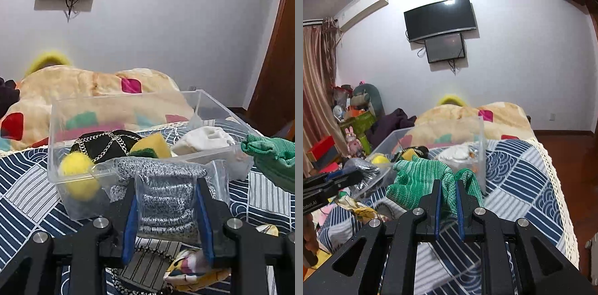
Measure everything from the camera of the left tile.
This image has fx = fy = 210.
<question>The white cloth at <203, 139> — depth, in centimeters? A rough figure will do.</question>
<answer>The camera is 26 centimeters from the white cloth at <203, 139>.</answer>
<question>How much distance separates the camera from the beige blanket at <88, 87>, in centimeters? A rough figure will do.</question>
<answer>The depth is 69 centimeters.</answer>
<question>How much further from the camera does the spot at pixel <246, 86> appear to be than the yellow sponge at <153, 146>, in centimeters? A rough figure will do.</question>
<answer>About 195 centimeters.</answer>
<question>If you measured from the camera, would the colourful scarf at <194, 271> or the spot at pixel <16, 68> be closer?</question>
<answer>The colourful scarf at <194, 271> is nearer.</answer>
